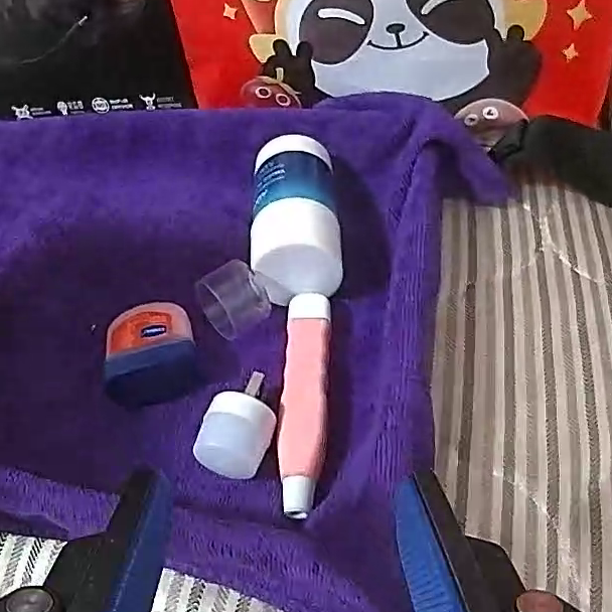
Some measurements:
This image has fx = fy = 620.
Question: Tell me the width of the white cap @ (x=235, y=433) in the real world. Use a full sentence.
Answer: Measured across, the white cap @ (x=235, y=433) comes to 2.3 cm.

Question: Estimate how far from the lens the white cap @ (x=235, y=433) is. Use a full sentence.
Answer: The depth of the white cap @ (x=235, y=433) is 19.6 cm.

